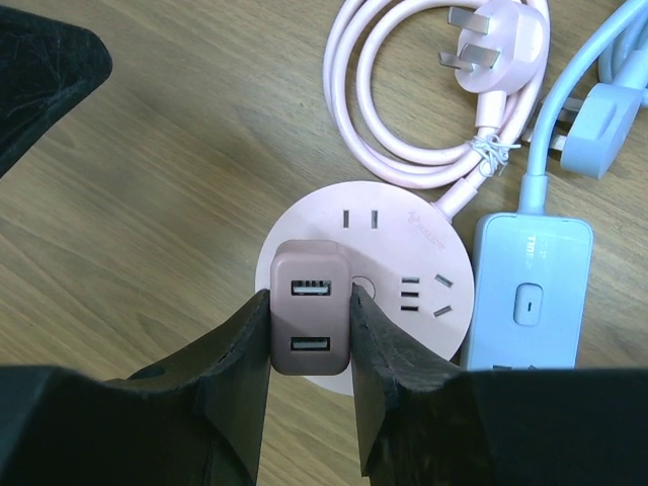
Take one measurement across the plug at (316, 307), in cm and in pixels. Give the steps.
Real span ≈ 2.5 cm
Edge pixels: (270, 307), (349, 307)
Span in pixels = 349 - 270 = 79 px
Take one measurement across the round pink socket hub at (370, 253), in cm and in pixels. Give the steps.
Real span ≈ 9.3 cm
Edge pixels: (277, 220), (473, 291)
Span in pixels = sqrt((473 - 277)^2 + (291 - 220)^2) = 208 px
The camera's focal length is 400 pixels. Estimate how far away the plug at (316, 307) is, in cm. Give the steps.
Distance = focal length * real span / span in pixels = 400 * 2.5 / 79 = 12.7 cm
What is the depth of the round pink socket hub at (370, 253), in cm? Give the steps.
Distance = focal length * real span / span in pixels = 400 * 9.3 / 208 = 17.9 cm
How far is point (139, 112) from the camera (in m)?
0.23
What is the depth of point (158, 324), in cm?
23.6
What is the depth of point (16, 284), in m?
0.25
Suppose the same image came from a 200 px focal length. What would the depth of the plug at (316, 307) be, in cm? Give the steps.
Distance = focal length * real span / span in pixels = 200 * 2.5 / 79 = 6.3 cm
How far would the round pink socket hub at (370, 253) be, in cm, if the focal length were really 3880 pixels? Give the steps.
Distance = focal length * real span / span in pixels = 3880 * 9.3 / 208 = 173.5 cm
